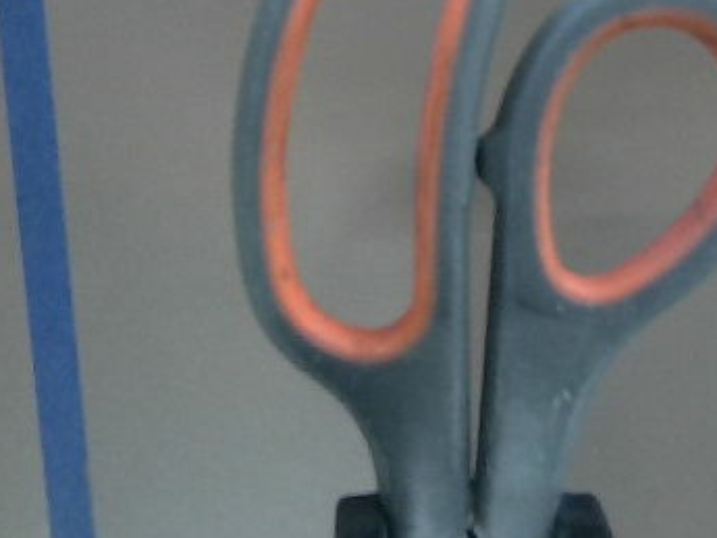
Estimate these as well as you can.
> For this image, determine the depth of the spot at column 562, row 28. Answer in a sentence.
The camera sees the spot at column 562, row 28 at a depth of 177 mm.
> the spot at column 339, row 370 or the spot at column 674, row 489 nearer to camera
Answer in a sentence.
When the spot at column 339, row 370 and the spot at column 674, row 489 are compared by distance to the camera, the closer is the spot at column 339, row 370.
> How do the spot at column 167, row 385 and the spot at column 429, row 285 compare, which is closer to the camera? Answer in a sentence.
Between the spot at column 167, row 385 and the spot at column 429, row 285, the one closer to the camera is the spot at column 429, row 285.
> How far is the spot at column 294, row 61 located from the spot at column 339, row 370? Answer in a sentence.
The real-world distance between the spot at column 294, row 61 and the spot at column 339, row 370 is approximately 71 mm.
